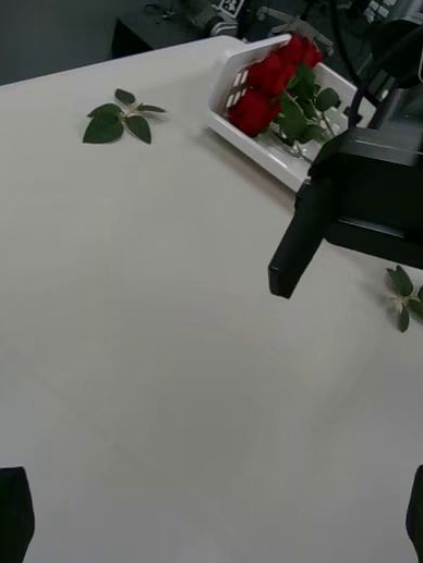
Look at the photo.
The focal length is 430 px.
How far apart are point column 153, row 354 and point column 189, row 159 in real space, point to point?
Approx. 0.332 m

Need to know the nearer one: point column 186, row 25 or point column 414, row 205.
Point column 414, row 205

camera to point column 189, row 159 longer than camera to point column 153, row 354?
Yes

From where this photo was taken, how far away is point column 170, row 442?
Approx. 0.379 m

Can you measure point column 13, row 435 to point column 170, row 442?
Approx. 0.127 m

